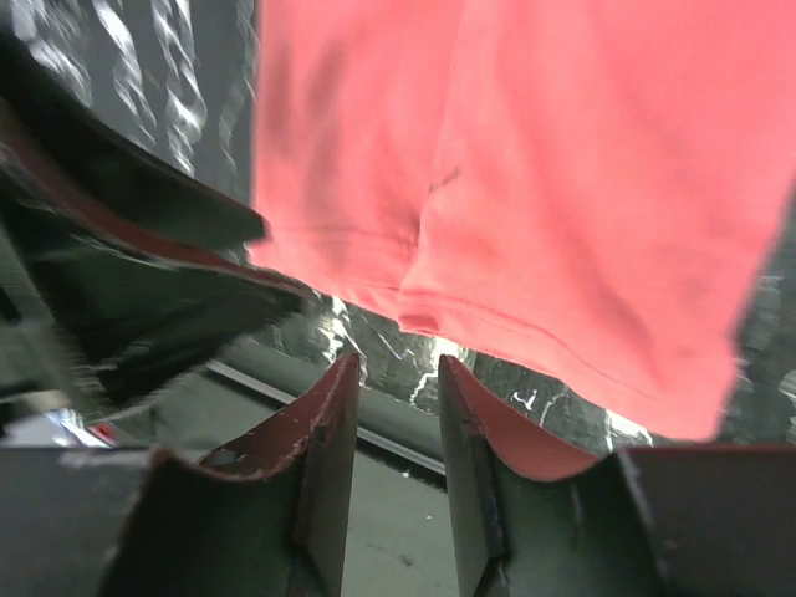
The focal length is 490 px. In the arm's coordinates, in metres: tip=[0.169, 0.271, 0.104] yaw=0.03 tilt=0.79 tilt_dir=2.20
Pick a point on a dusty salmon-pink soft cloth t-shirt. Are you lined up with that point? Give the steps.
Dusty salmon-pink soft cloth t-shirt: pixel (542, 183)
Where the gripper would land if lowered vertically: (492, 307)
Offset right in the image ≈ 0.022 m
Offset up in the image ≈ 0.054 m
Image right, in the arm's axes = (cos(yaw), sin(yaw)) = (cos(0.03), sin(0.03)) = (1.000, 0.030)
Image up, in the arm's axes = (-sin(yaw), cos(yaw)) = (-0.030, 1.000)
Move = offset right * image right + offset up * image up = 0.022 * (1.000, 0.030) + 0.054 * (-0.030, 1.000) = (0.020, 0.055) m
Target = tip + move = (0.169, 0.271) + (0.020, 0.055) = (0.189, 0.326) m
Length of the move = sqrt(0.020^2 + 0.055^2) = 0.059 m
Lined up (within 0.02 m)? 0.059 >= 0.02, so no
